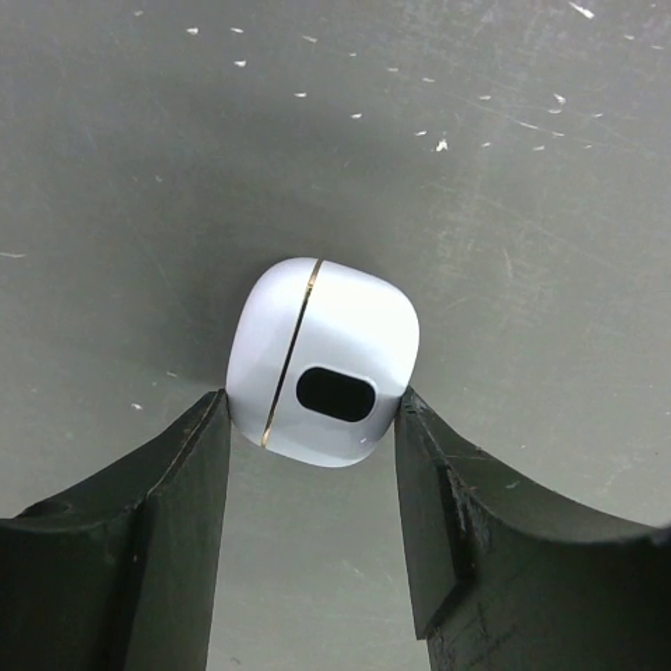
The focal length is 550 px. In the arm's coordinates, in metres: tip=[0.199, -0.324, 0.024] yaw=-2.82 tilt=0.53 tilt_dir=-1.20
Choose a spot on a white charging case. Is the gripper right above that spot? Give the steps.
White charging case: pixel (327, 334)
Going straight down, the gripper lands at: (312, 406)
Error right in the image ≈ 0.004 m
Error up in the image ≈ 0.026 m
Image right, in the arm's axes = (cos(yaw), sin(yaw)) = (cos(-2.82), sin(-2.82)) = (-0.949, -0.316)
Image up, in the arm's axes = (-sin(yaw), cos(yaw)) = (0.316, -0.949)
Move = error right × image right + error up × image up = 0.004 × (-0.949, -0.316) + 0.026 × (0.316, -0.949) = (0.004, -0.026) m
Target = tip + move = (0.199, -0.324) + (0.004, -0.026) = (0.203, -0.350) m
Distance to move = √(0.004² + (-0.026)²) = 0.026 m
Lined up (within 0.02 m)? 0.026 ≥ 0.02, so no
